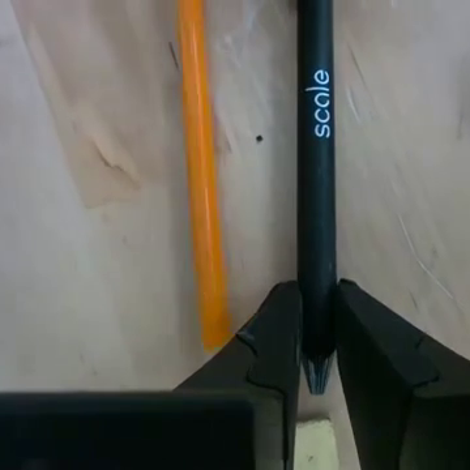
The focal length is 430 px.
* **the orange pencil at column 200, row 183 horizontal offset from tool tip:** 3.3 cm left
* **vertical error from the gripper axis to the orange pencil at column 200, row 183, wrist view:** 2.9 cm up
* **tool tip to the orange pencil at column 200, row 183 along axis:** 1.3 cm
